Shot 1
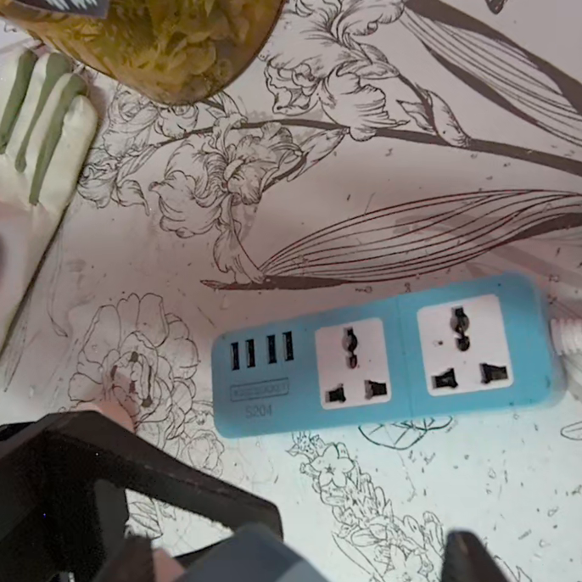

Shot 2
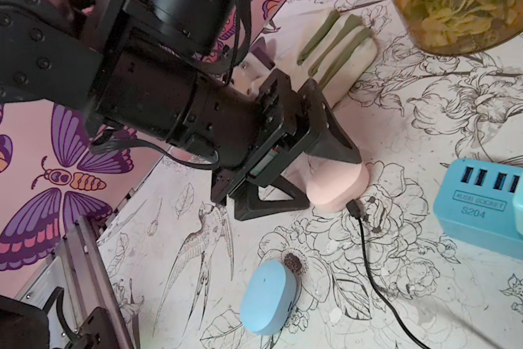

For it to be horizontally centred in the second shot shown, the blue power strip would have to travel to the left.
